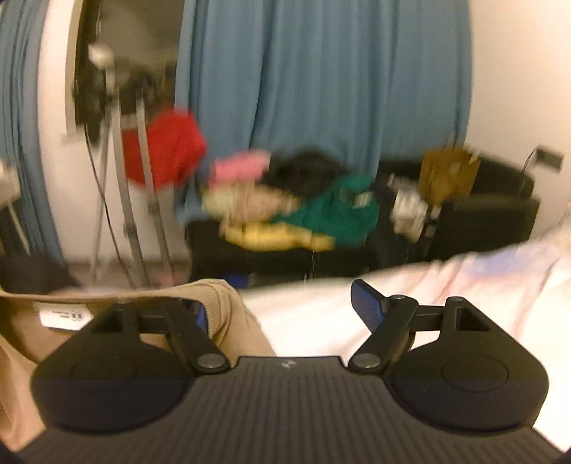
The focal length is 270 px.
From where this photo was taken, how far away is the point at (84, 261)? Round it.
about 134 cm
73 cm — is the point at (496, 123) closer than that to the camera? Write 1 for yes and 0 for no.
0
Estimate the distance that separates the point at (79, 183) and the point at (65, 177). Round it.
about 12 cm
